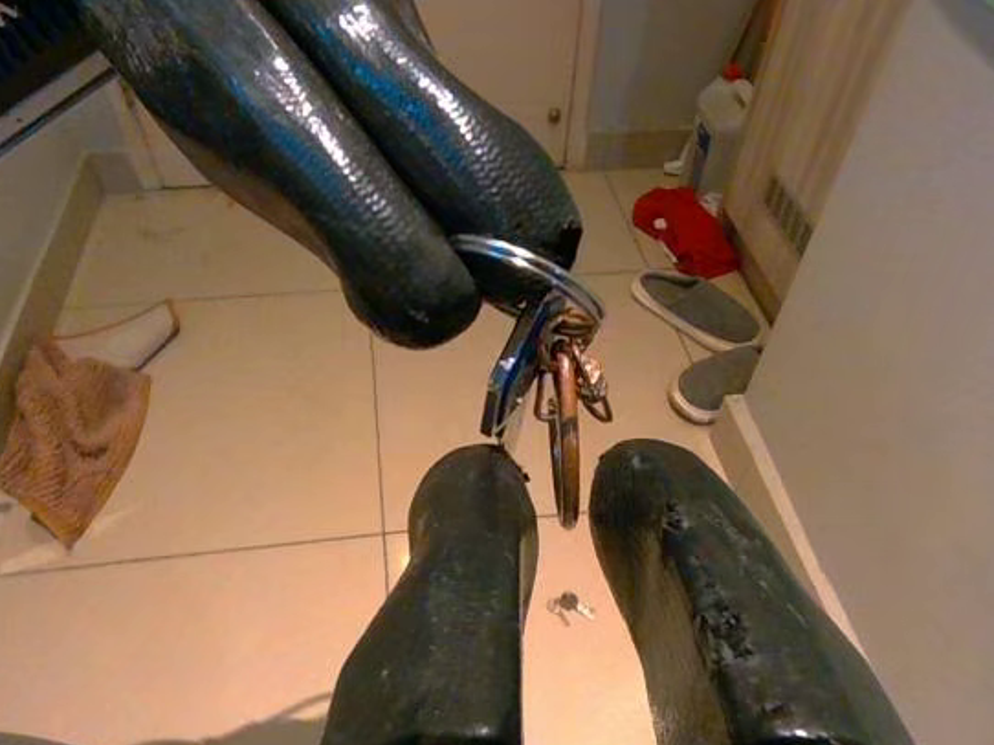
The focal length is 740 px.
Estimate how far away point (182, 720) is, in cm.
82.3
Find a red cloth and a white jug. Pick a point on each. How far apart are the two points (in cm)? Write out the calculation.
Red cloth: at (686, 228), depth ~ 125.7 cm
White jug: at (725, 123), depth ~ 122.5 cm
Offset in the image plane ~ 17.7 cm
Depth offset = 125.7 - 122.5 = 3.2 cm
Distance = sqrt(offset in the image plane**2 + depth offset**2) = sqrt(17.7**2 + 3.2**2) = 18.0 cm
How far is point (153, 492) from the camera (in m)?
1.002
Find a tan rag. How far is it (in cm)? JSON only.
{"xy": [65, 430], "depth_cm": 104.5}
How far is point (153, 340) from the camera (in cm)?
116.9
